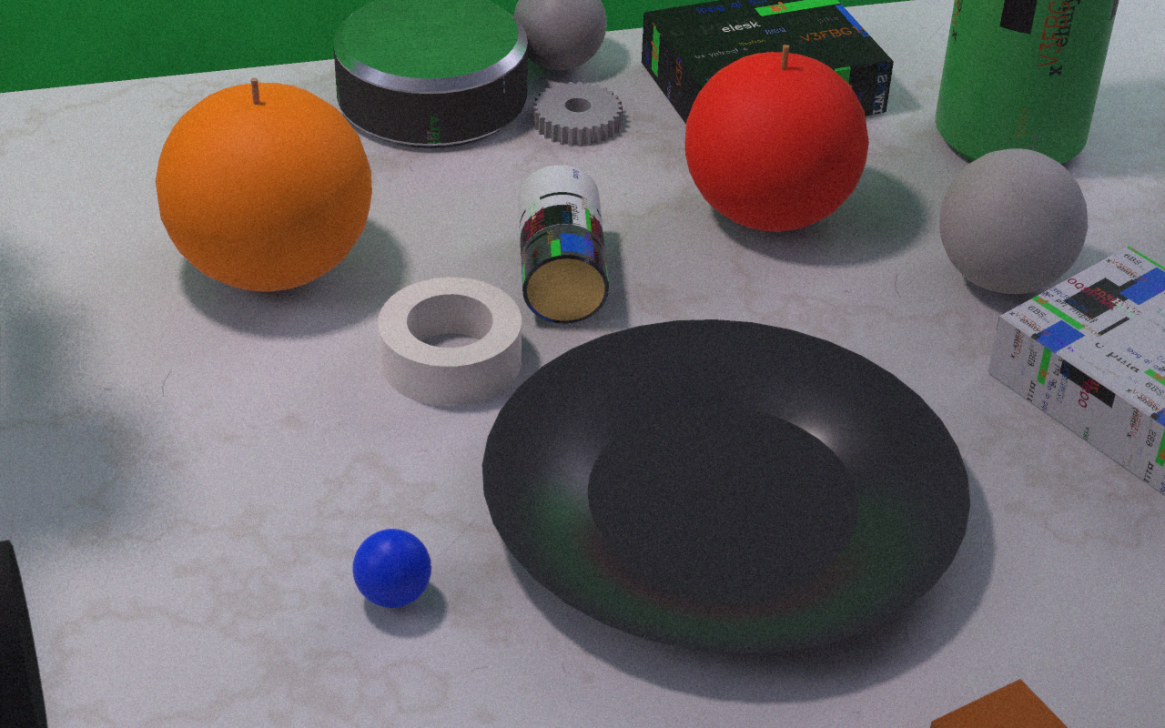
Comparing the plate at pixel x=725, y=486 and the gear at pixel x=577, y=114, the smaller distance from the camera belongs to the plate.
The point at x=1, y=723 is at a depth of 16.2 in.
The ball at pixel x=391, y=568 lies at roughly 23.9 in from the camera.
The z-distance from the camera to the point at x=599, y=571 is 24.5 in.
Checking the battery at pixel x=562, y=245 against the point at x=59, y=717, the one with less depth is the point at x=59, y=717.
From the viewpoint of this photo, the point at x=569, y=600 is 23.9 in away.
